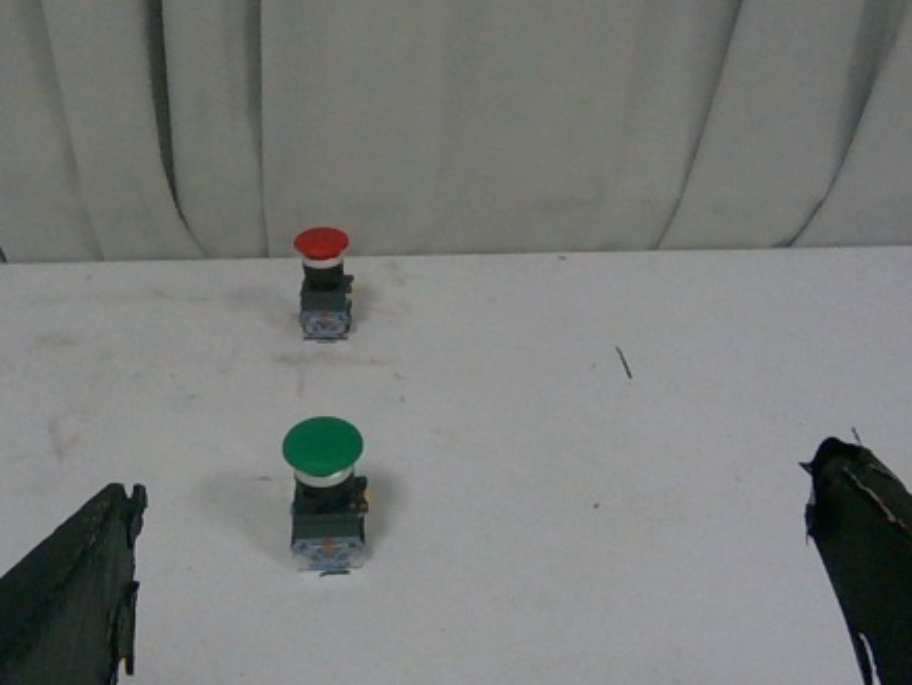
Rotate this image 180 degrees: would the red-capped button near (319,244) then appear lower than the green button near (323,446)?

yes

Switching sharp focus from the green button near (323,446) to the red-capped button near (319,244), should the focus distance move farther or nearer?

farther

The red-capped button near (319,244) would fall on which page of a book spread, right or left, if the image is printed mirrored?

right

